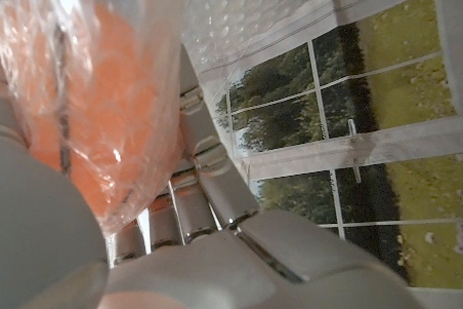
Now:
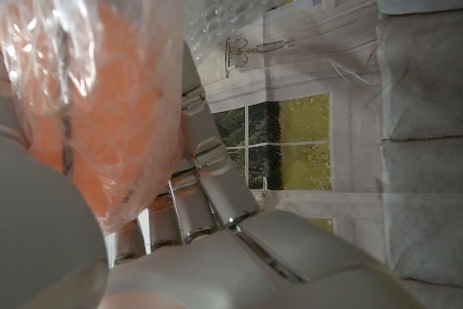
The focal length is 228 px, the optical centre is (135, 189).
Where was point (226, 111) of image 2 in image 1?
[282, 54]
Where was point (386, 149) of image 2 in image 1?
out of view
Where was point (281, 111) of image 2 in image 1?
[360, 33]
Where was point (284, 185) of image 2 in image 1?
[380, 124]
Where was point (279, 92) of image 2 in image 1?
[354, 11]
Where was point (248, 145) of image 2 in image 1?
[319, 86]
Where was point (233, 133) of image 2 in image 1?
[296, 78]
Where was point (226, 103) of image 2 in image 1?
[281, 44]
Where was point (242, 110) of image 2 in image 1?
[304, 47]
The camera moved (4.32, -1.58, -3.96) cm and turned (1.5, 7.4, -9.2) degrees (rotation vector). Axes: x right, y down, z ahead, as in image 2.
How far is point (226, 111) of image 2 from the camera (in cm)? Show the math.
In image 1: (282, 54)
Lens distortion: small, but non-square pixels can throw off triangulation
Depth by eye ≈ 46.3 cm
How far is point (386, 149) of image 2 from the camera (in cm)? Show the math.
In image 1: out of view, so can't triangulate
Depth by eye ≈ 34.4 cm
